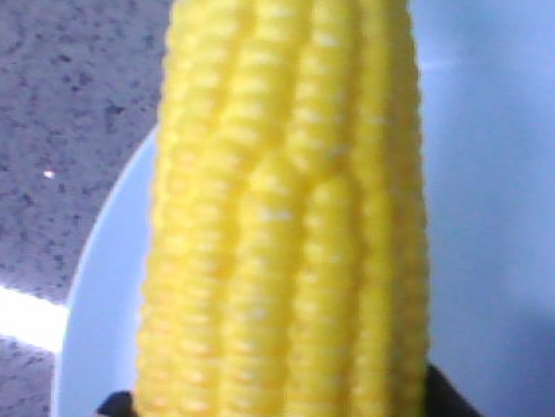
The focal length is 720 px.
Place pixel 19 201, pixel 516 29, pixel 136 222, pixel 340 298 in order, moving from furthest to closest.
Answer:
pixel 19 201
pixel 136 222
pixel 516 29
pixel 340 298

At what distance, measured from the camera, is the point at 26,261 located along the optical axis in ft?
0.776

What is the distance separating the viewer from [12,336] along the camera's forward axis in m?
0.233

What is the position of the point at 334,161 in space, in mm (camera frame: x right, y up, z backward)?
(8, 6, -96)

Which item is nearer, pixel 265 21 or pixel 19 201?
pixel 265 21

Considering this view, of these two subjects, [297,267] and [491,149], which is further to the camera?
[491,149]

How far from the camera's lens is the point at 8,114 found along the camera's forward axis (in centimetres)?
25.5

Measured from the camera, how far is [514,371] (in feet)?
0.492

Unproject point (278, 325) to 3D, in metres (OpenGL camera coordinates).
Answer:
(0.000, -0.015, -0.089)

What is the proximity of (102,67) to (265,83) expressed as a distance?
150 mm

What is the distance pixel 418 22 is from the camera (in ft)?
0.541

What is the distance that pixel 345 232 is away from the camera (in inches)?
3.68

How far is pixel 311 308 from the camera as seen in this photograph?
0.090 m

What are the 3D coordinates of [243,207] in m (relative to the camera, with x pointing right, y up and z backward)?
(-0.004, 0.000, -0.094)

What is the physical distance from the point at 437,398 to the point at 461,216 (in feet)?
0.233

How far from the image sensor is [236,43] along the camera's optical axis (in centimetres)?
10.1

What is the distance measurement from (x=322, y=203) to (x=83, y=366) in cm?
12.2

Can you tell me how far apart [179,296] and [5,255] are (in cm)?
16.9

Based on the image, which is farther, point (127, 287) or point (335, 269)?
point (127, 287)

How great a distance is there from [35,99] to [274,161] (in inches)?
6.95

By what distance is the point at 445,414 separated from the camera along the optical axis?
0.310 feet

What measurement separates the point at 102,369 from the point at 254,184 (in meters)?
0.117

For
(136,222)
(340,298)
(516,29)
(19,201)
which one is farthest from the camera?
(19,201)
